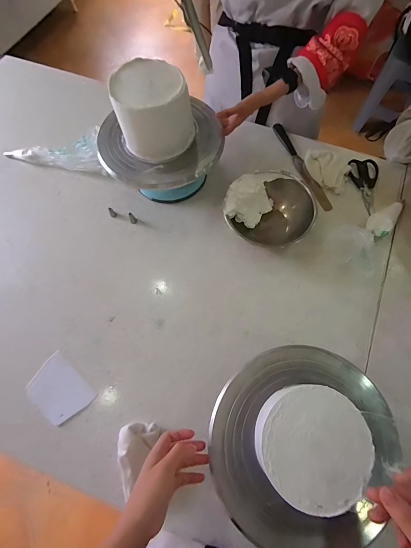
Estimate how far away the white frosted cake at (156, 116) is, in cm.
65.9
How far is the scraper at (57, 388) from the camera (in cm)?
61.7
